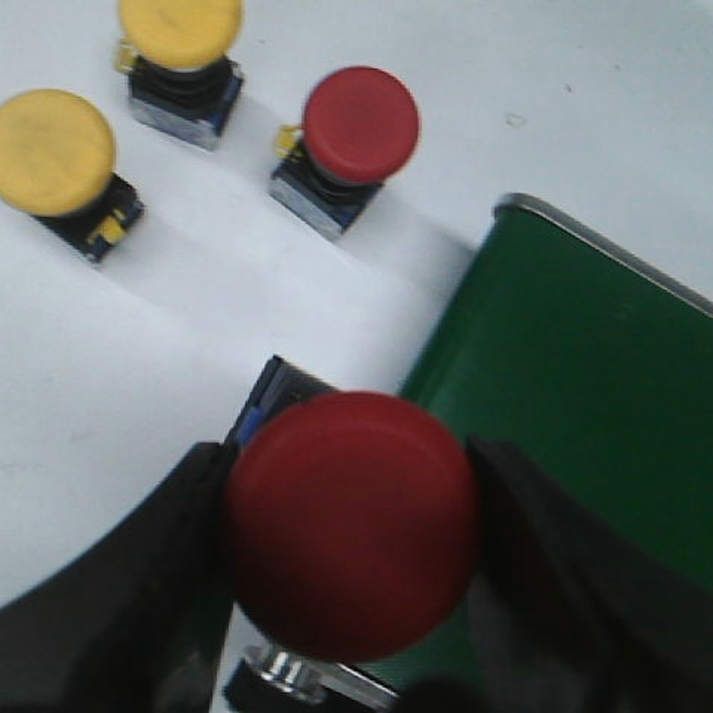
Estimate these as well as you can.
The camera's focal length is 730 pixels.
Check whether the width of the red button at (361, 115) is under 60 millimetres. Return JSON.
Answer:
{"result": true}
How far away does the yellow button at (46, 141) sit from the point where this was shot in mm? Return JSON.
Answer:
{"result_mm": 214}
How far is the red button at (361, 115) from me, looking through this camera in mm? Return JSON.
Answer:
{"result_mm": 229}
